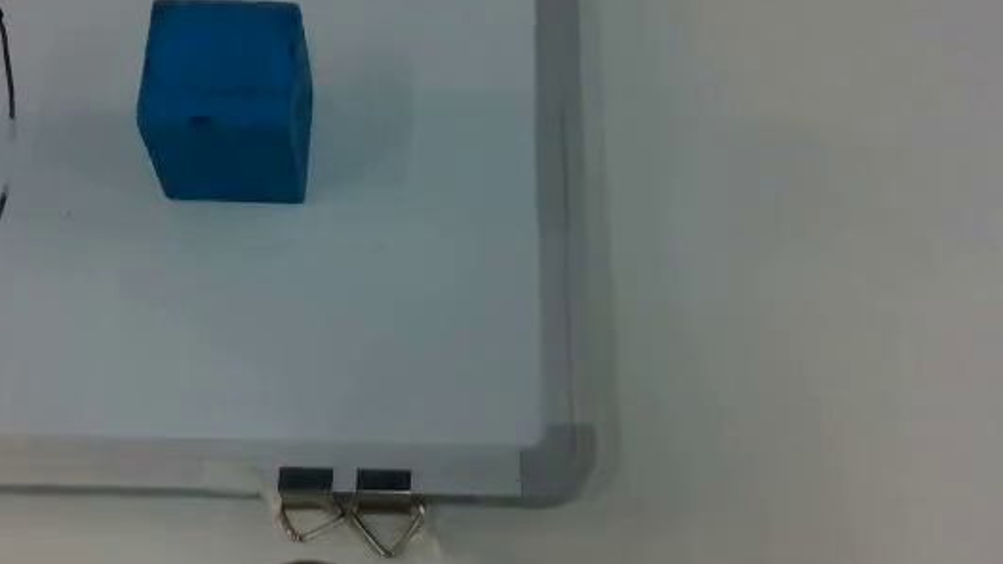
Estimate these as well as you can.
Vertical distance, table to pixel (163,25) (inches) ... 2.2
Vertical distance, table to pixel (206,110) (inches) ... 2.2
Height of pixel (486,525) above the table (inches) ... 0.0
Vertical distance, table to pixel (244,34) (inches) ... 2.2
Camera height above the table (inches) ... 14.2
